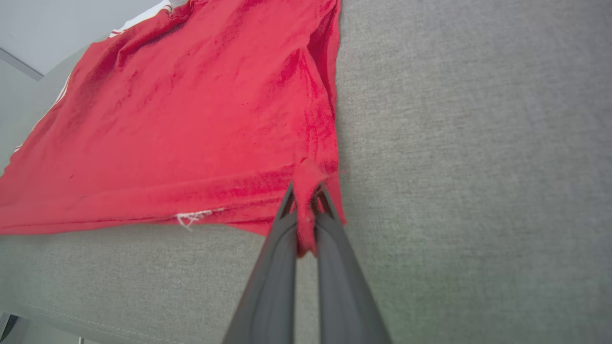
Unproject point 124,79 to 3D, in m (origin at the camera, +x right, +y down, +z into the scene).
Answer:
(-0.207, -0.102, 0.262)

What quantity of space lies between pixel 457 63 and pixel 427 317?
0.144 meters

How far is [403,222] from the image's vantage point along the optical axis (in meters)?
0.121

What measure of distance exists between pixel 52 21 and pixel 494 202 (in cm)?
104.3

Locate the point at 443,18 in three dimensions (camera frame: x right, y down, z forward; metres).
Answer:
(0.096, -0.104, 0.158)

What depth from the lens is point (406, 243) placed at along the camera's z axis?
117mm

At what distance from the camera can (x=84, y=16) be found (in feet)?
1.965

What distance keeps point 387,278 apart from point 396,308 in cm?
1.4

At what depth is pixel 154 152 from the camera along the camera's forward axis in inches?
7.62

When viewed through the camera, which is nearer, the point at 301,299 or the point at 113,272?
the point at 301,299

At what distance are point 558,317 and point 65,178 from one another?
37.5 centimetres

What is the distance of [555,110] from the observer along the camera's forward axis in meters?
0.115

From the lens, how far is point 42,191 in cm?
23.0

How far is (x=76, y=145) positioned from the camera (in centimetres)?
24.3

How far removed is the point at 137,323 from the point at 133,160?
127 mm

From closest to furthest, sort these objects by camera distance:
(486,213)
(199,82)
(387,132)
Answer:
(486,213) < (387,132) < (199,82)

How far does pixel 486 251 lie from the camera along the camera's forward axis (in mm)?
106

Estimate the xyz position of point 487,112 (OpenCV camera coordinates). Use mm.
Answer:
(100, -31, 125)

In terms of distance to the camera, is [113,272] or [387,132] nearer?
[387,132]

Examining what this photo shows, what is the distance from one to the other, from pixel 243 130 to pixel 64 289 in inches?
8.01

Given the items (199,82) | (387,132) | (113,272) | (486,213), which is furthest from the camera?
(199,82)

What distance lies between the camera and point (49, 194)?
8.78 inches
